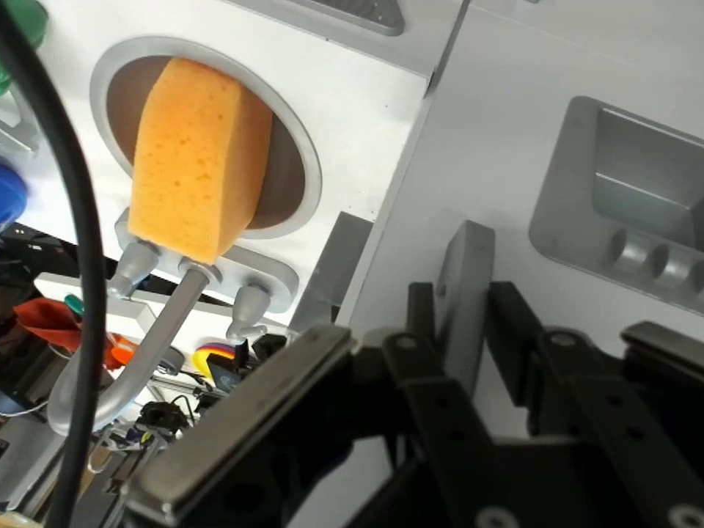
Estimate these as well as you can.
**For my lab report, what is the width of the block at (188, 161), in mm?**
83 mm

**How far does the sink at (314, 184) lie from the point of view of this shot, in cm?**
35.3 cm

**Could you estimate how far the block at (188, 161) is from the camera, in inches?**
12.0 in

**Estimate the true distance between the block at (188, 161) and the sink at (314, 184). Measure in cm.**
8.2 cm

